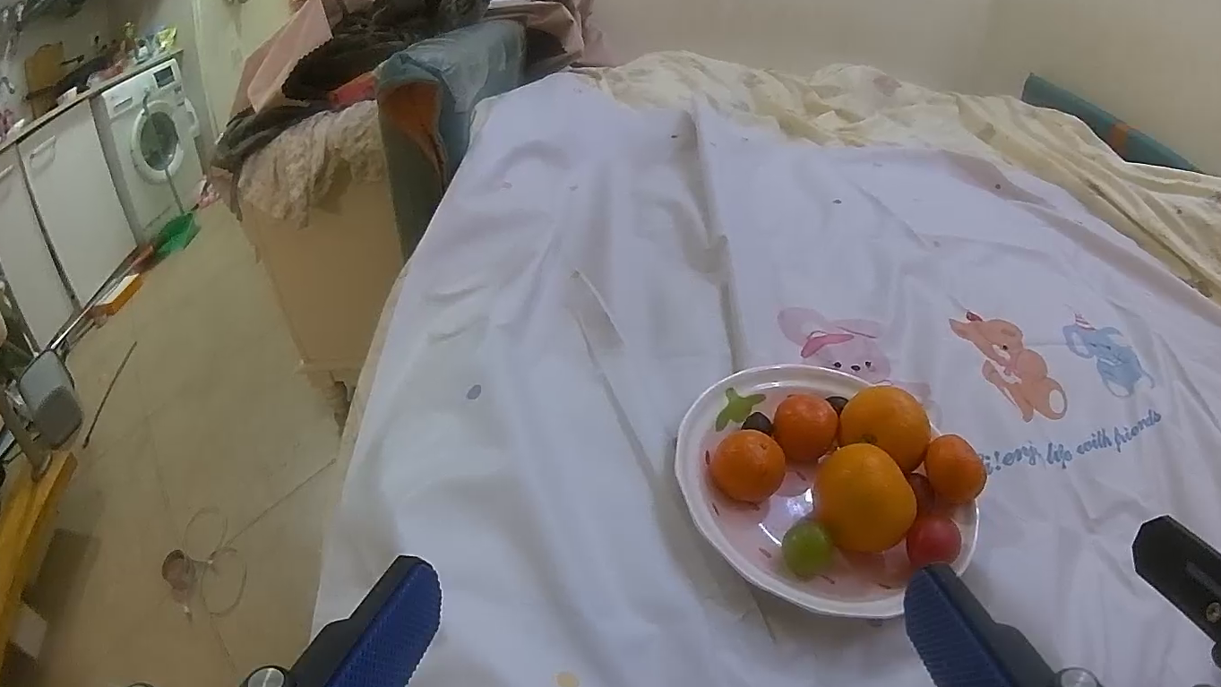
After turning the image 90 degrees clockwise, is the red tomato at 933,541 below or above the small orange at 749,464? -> below
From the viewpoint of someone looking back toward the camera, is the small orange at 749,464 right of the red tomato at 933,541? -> yes
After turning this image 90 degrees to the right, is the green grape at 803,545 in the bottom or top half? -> bottom
